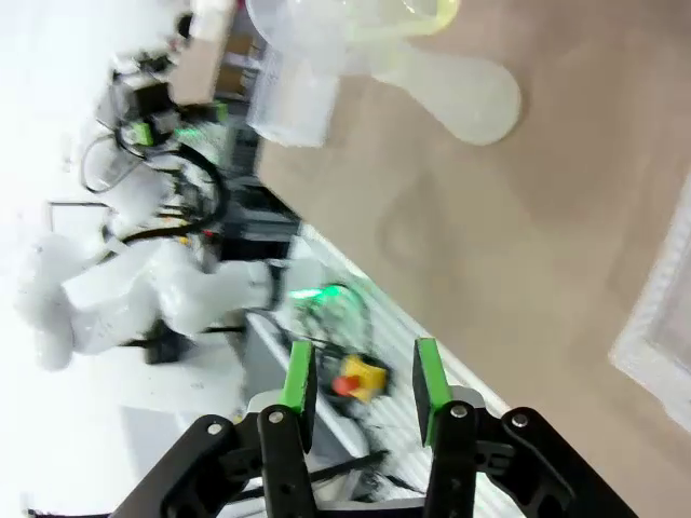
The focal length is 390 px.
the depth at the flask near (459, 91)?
0.353 metres
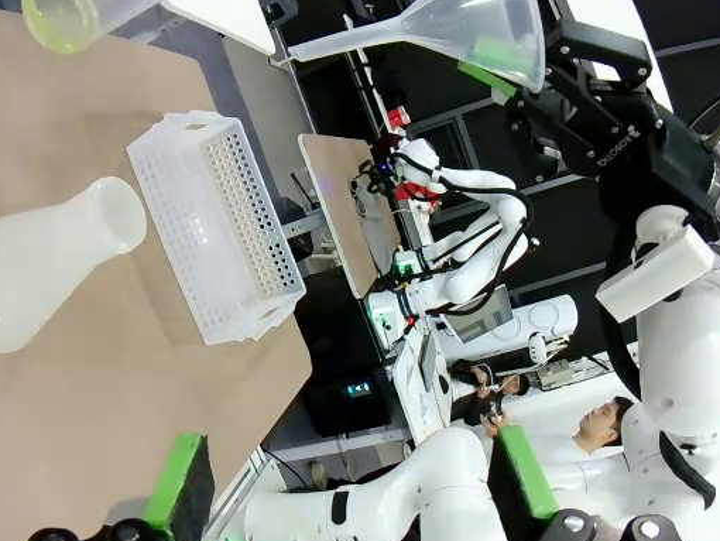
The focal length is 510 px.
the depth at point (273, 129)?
3.841 metres
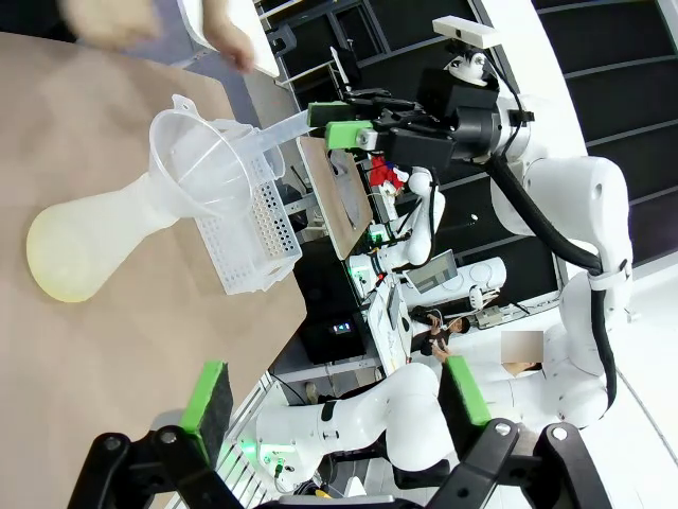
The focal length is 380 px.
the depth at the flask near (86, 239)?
0.279 metres
